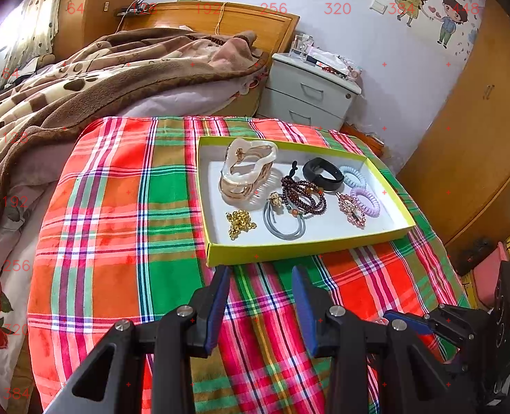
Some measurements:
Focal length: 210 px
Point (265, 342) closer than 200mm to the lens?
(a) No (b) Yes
b
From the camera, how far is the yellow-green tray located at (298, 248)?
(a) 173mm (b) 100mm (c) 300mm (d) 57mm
a
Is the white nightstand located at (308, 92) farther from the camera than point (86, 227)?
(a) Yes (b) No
a
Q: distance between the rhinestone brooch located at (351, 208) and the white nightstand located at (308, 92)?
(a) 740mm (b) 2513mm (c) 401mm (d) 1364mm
a
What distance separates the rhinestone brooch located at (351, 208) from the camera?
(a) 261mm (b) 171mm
a
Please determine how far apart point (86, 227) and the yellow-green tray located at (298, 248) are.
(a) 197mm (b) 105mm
a
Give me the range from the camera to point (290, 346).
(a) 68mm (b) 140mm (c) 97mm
b
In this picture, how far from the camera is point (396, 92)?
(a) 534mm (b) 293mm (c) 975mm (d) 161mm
c
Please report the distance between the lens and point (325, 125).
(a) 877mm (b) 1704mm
a
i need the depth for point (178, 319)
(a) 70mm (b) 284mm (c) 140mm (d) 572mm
a
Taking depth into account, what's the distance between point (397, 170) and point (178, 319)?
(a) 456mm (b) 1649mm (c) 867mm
b
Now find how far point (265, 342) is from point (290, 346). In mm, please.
21mm.
